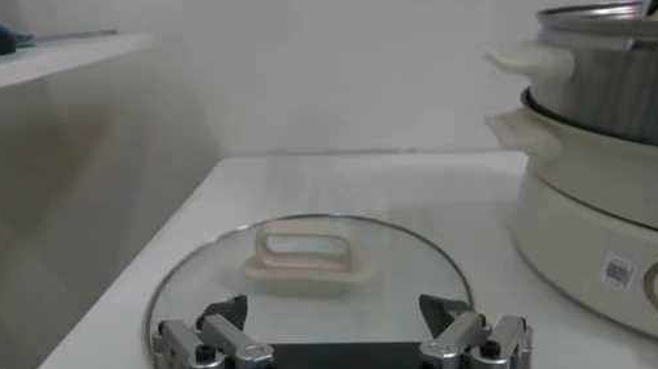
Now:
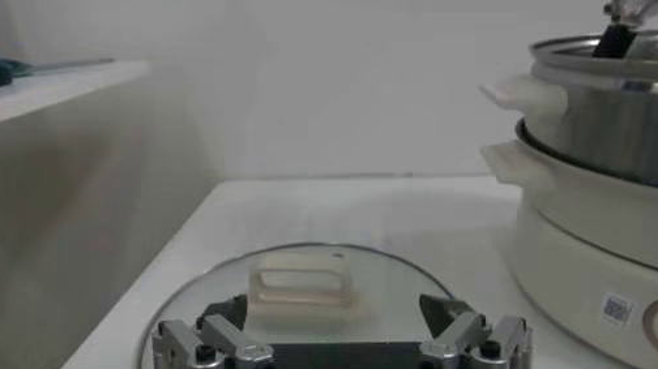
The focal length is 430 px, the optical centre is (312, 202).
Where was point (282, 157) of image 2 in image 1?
[286, 132]
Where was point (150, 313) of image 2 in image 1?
[156, 282]
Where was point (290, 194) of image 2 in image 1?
[294, 169]
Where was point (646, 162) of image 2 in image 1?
[652, 122]
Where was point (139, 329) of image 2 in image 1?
[145, 299]
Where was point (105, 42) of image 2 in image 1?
[107, 15]
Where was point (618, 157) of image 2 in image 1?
[624, 118]
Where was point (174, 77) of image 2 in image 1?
[177, 51]
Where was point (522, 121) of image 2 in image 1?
[528, 89]
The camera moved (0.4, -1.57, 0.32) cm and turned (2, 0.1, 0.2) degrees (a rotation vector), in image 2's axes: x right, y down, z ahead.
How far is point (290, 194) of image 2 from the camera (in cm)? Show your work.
In image 1: (294, 169)
Lens distortion: small
Corrected for the turn = (294, 169) rotated by (-2, -0.1, -0.2) degrees = (293, 184)
Disparity in y = 184 - 194 = -10 px
Pixels from centre = 184 - 202 = -18 px
Depth = (focal length * move down - pixels from centre * move ahead) / disparity = (430 * (-1.57) - (-18) * 0.32) / (-10) = (-675.1 - (-5.76)) / (-10) = -669.34 / (-10) = 66.9 cm
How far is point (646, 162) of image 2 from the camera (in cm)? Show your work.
In image 1: (652, 122)
Lens distortion: small
Corrected for the turn = (652, 122) rotated by (-2, -0.1, -0.2) degrees = (649, 136)
Disparity in y = 136 - 162 = -26 px
Pixels from centre = 136 - 202 = -66 px
Depth = (focal length * move down - pixels from centre * move ahead) / disparity = (430 * (-1.57) - (-66) * 0.32) / (-26) = (-675.1 - (-21.12)) / (-26) = -653.98 / (-26) = 25.2 cm
